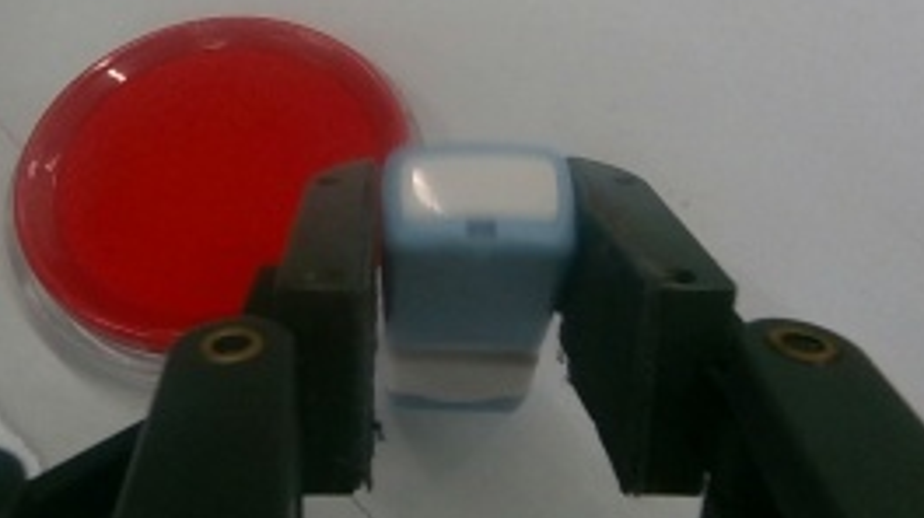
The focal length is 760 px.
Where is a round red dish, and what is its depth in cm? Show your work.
Position in the image: (183, 141)
Opposite edges: (54, 300), (317, 32)
Apparent size = √((317 - 54)² + (300 - 32)²) = 375 px
True size ≈ 7.3 cm
Distance from the camera = focal length · true size / apparent size = 760 · 7.3 / 375 = 14.8 cm
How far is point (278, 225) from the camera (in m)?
0.14
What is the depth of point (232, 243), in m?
0.14
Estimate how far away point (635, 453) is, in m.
0.08
